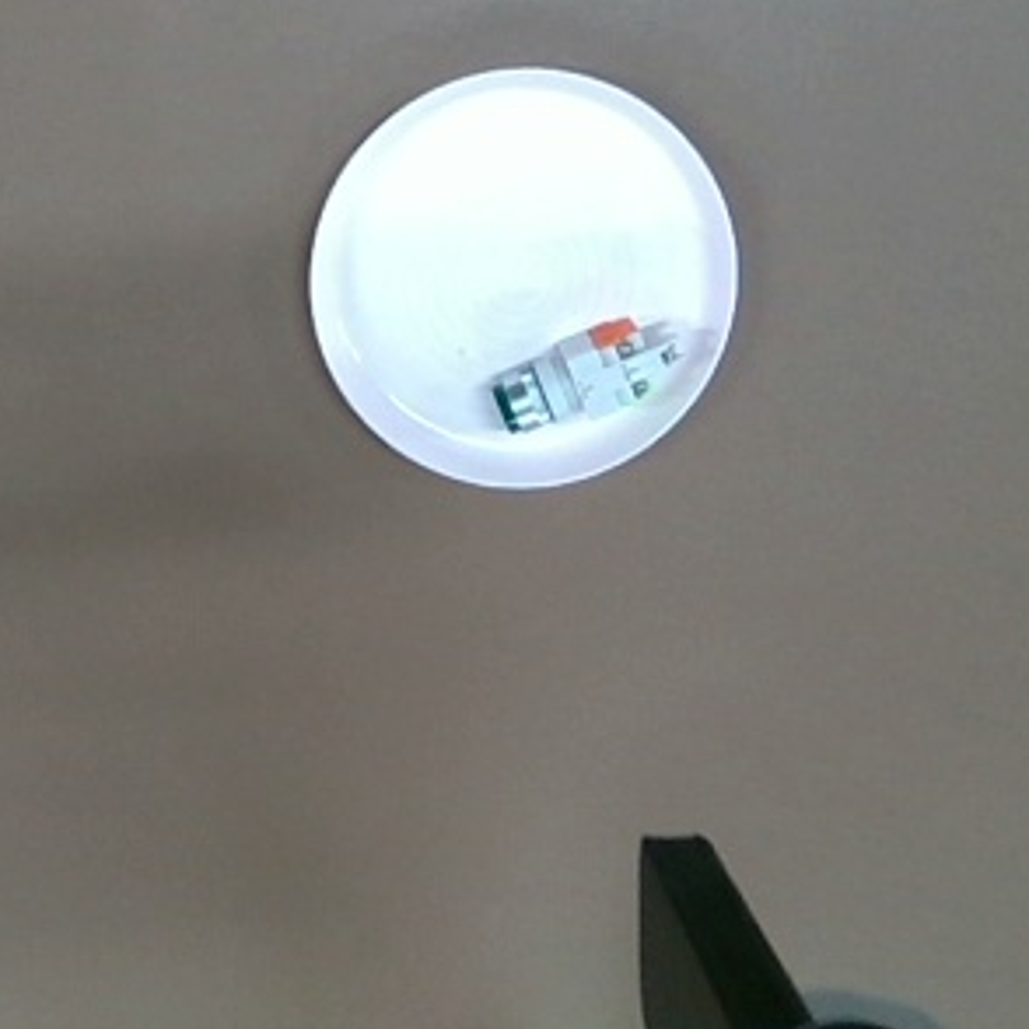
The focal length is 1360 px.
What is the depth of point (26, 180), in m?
0.609
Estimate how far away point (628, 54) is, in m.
0.584
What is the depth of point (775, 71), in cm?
58.2
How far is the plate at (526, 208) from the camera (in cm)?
59.3
